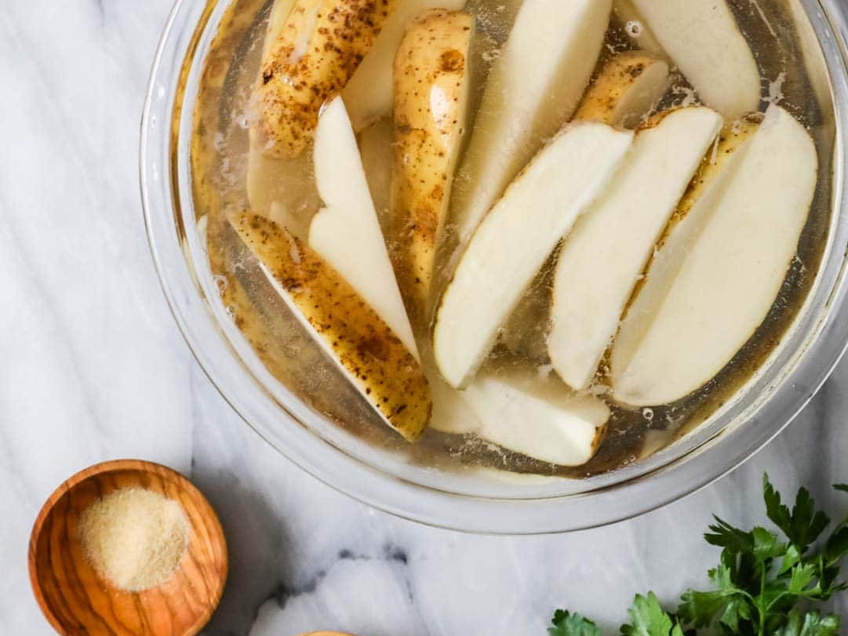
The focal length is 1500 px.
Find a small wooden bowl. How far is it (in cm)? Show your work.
Location: (109, 604)
Edges: (40, 510), (205, 623)
Apparent size = sqrt((205 - 40)**2 + (623 - 510)**2) = 200 px
Actual size ~ 7.2 cm
Distance = focal length * actual size / apparent size = 1500 * 7.2 / 200 = 54.0 cm
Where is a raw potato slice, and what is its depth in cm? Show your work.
Location: (427, 141)
Edges: (413, 302), (441, 11)
Apparent size = sqrt((441 - 413)**2 + (302 - 11)**2) = 292 px
Actual size ~ 8.9 cm
Distance = focal length * actual size / apparent size = 1500 * 8.9 / 292 = 45.7 cm
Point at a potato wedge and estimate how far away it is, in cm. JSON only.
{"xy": [535, 78], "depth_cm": 45.7}
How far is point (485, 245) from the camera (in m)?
0.45
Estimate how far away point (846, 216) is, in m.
0.49
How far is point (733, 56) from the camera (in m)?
0.47
